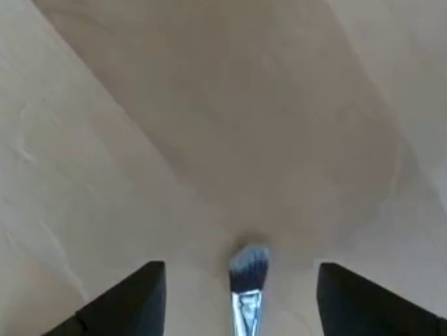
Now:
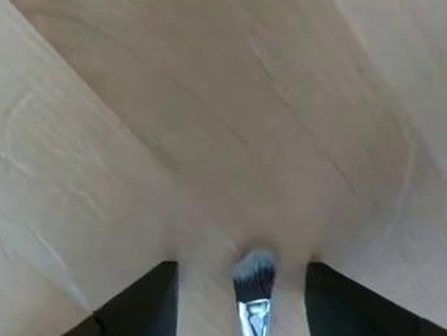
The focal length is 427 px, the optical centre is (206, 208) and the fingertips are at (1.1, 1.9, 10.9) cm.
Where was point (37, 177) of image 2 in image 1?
[44, 168]
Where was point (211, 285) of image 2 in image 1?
[205, 275]
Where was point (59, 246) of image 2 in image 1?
[60, 233]
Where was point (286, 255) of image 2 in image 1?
[278, 250]
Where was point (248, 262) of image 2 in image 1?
[244, 255]
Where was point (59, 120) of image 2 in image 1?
[71, 114]
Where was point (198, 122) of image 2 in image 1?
[199, 123]
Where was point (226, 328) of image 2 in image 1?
[216, 318]
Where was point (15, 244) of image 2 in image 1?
[18, 232]
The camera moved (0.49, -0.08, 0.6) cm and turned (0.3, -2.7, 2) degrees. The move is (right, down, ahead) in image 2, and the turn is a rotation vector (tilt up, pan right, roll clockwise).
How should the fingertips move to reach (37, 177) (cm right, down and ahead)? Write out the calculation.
In image 1: (44, 168)
Lens distortion: small
Corrected for the turn = (44, 168) rotated by (-0.3, 2.7, -2) degrees = (65, 176)
Parallax in x = 65 - 37 = 28 px
Pixels from centre = 65 - 206 = -141 px
Depth = (focal length × move right - pixels from centre × move ahead) / parallax = (427 × 0.49 - (-141) × 0.6) / 28 = (209.23 - (-84.6)) / 28 = 293.83 / 28 = 10.5 cm
Right of the camera = (x - centre x) × depth / focal length = (37 - 206) × 10.5 / 427 = -4.2 cm
Down from the camera = (y - centre y) × depth / focal length = (177 - 208) × 10.5 / 427 = -0.8 cm
From the fingertips = (right, down, depth) - fingertips = (-4.2, -0.8, 10.5) - (1.1, 1.9, 10.9) = (-5.3, -2.7, -0.4) cm
Is that point where the fingertips would close? no
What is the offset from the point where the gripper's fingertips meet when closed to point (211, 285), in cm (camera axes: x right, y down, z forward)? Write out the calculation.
In image 1: (205, 275)
Lens distortion: small
Corrected for the turn = (205, 275) rotated by (-0.3, 2.7, -2) degrees = (228, 277)
Parallax in x = 228 - 211 = 17 px
Pixels from centre = 228 - 206 = 22 px
Depth = (focal length × move right - pixels from centre × move ahead) / parallax = (427 × 0.49 - 22 × 0.6) / 17 = (209.23 - 13.2) / 17 = 196.03 / 17 = 11.5 cm
Right of the camera = (x - centre x) × depth / focal length = (211 - 206) × 11.5 / 427 = 0.1 cm
Down from the camera = (y - centre y) × depth / focal length = (285 - 208) × 11.5 / 427 = 2.1 cm
From the fingertips = (right, down, depth) - fingertips = (0.1, 2.1, 11.5) - (1.1, 1.9, 10.9) = (-1.0, 0.2, 0.6) cm
Is that point where the fingertips would close? yes
